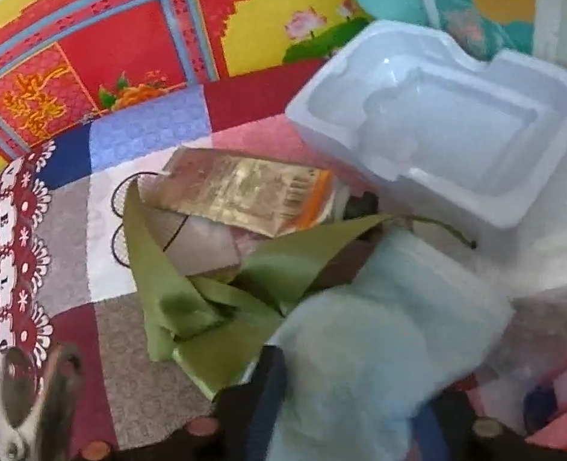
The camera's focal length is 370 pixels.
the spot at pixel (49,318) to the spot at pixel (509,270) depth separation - 5.1 cm
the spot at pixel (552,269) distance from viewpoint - 10.2 cm
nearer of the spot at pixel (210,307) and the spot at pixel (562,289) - the spot at pixel (562,289)
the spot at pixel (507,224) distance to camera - 9.3 cm
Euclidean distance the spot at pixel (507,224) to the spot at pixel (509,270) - 2.5 cm
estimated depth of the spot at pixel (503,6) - 10.0 cm
